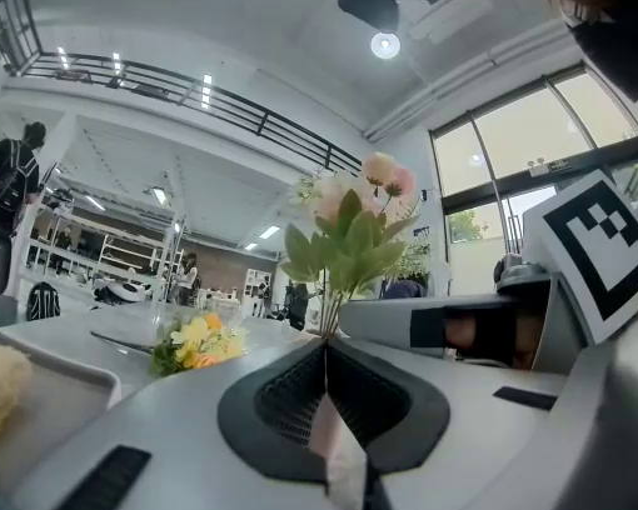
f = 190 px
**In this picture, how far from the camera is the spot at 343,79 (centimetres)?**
308.5 cm.

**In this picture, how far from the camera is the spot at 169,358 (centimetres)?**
19.9 cm.

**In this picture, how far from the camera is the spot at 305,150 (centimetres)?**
286.8 cm.

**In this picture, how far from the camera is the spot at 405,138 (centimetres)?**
331.4 cm.

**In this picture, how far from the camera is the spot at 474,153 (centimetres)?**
231.6 cm.

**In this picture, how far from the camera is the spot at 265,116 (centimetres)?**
246.8 cm.

